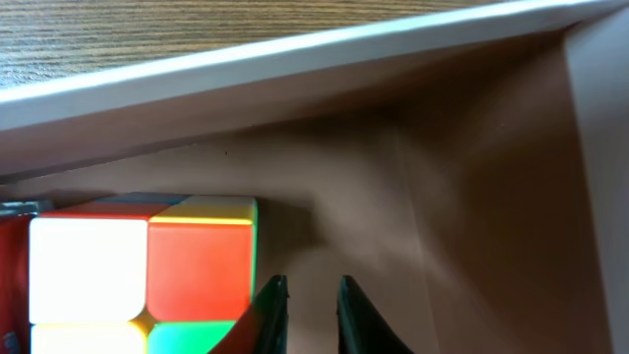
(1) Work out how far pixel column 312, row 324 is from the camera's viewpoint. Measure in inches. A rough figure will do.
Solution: 5 in from the camera.
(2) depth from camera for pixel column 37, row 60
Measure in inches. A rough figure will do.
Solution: About 4 in from the camera.
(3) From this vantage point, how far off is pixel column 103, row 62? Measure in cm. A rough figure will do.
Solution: It's about 12 cm away.
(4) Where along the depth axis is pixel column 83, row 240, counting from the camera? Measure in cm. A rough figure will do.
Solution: I'd estimate 8 cm.
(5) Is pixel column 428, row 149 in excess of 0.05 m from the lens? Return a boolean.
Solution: True
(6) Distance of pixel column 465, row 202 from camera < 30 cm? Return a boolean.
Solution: True
